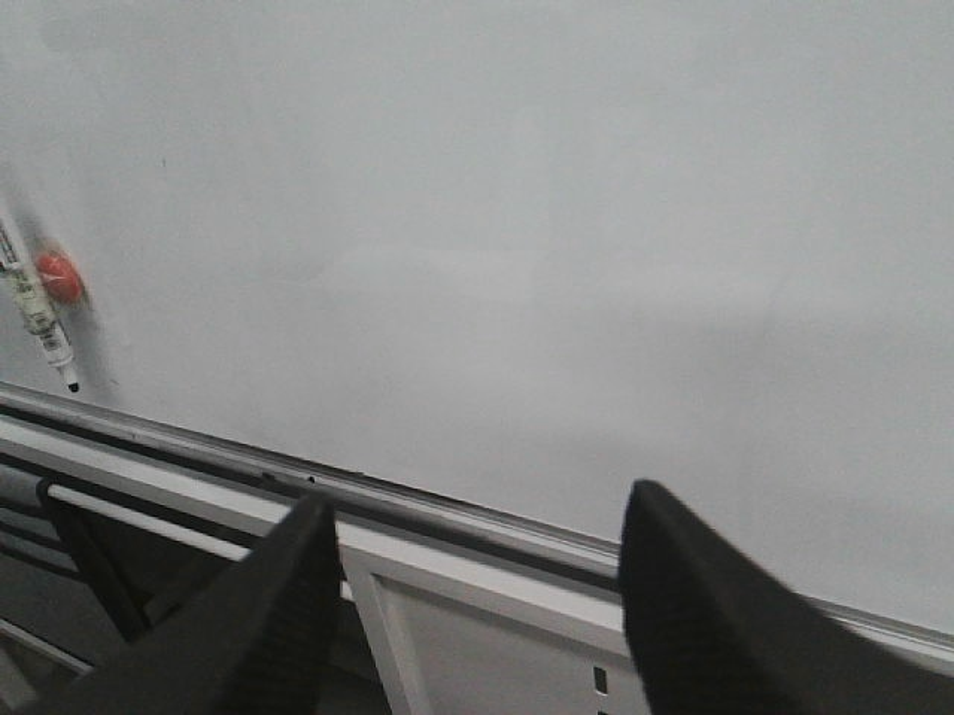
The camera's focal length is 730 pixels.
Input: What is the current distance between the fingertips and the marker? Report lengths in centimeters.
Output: 35.0 cm
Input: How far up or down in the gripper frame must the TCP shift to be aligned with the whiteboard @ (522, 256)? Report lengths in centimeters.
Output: Up by 1.0 cm
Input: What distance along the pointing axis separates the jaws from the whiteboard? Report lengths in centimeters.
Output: 14.8 cm
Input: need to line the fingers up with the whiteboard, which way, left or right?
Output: Right
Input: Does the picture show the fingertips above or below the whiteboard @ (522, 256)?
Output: Below
